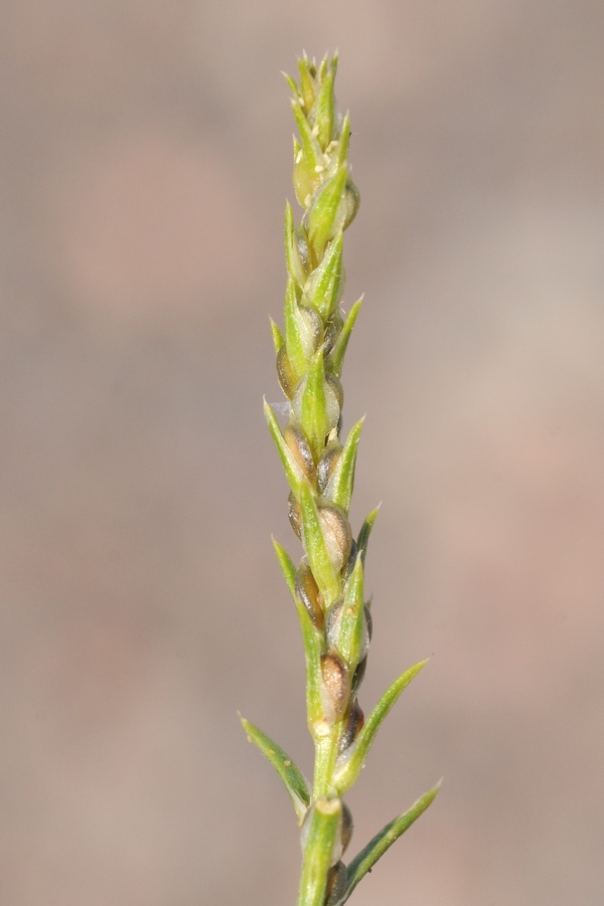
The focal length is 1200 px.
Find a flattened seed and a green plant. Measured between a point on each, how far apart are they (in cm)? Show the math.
Flattened seed: at (335, 683), depth ≈ 5.8 cm
Green plant: at (326, 509), depth ≈ 5.9 cm
Gap in the image plane ≈ 0.8 cm
Depth gap = 5.9 - 5.8 = 0.1 cm
Straight-line distance = sqrt(gap in the image plane^2 + depth gap^2) = sqrt(0.8^2 + 0.1^2) = 0.8 cm
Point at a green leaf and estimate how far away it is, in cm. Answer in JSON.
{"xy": [369, 732], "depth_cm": 5.9}
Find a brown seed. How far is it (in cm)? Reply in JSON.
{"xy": [309, 594], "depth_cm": 6.0}
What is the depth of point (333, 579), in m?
0.060
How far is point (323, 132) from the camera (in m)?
0.060
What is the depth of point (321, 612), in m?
0.060
